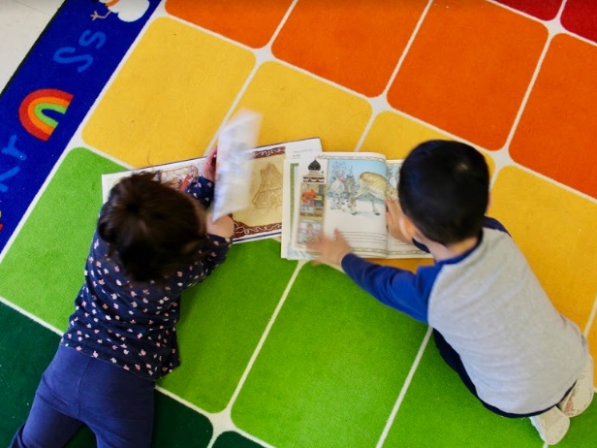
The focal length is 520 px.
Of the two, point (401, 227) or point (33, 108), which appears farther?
point (33, 108)

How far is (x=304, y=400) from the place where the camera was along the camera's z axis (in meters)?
1.06

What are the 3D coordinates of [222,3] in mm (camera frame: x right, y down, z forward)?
(-184, -535, 1265)

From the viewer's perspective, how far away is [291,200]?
3.72ft

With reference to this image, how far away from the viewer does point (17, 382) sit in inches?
43.4

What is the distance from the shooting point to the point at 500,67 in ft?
3.91

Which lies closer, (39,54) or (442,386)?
(442,386)

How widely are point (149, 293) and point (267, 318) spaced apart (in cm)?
27

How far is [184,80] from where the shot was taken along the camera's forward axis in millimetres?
1229

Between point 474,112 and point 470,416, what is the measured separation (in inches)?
25.9

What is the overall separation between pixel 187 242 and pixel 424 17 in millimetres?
792

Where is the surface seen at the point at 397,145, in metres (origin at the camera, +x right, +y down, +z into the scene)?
(0.22, -0.18, 1.17)

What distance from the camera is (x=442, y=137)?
1.16 meters

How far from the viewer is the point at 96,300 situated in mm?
998

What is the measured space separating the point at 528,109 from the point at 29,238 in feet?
3.79

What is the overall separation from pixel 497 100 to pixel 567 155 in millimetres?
197

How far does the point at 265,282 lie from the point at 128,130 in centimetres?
48

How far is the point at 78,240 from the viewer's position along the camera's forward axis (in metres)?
1.16

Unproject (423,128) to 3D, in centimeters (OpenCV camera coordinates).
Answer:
(28, -22, 117)

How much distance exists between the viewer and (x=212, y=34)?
1249 millimetres
